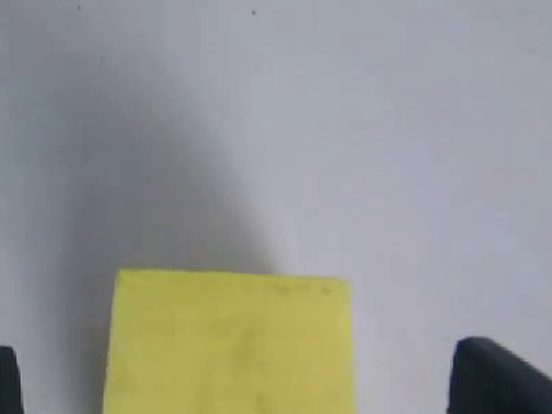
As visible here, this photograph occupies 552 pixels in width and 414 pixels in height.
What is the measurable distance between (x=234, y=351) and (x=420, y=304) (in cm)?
10.3

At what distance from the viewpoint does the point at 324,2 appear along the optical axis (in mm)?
283

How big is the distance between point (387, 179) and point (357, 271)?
0.127 ft

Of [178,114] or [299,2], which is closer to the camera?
[178,114]

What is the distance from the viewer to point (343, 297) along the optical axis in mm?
162

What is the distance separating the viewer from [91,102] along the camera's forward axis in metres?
0.251

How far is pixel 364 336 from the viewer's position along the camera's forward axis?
23.3cm

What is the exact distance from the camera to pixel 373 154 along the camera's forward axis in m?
0.259

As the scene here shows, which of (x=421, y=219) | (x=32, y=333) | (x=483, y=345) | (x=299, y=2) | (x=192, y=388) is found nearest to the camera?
(x=483, y=345)

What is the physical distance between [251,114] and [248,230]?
47mm

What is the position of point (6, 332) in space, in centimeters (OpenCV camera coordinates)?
(-8.8, 4.1, 21.6)

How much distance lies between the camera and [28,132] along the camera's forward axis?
24.3cm

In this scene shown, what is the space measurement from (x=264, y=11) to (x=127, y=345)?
0.556 ft

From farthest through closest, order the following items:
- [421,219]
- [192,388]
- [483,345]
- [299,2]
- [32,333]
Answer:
1. [299,2]
2. [421,219]
3. [32,333]
4. [192,388]
5. [483,345]

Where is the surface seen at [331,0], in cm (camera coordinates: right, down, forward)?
(2.3, -8.6, 28.4)

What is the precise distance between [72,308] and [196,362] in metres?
0.084

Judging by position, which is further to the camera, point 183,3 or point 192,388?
point 183,3

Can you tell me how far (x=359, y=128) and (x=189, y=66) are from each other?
0.070 meters

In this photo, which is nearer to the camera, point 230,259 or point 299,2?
point 230,259

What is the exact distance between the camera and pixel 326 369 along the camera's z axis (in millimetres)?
156

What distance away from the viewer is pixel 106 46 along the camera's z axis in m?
0.261

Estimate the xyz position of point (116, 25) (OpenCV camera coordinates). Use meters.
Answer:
(-0.063, -0.072, 0.266)

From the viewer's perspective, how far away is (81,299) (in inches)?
8.79
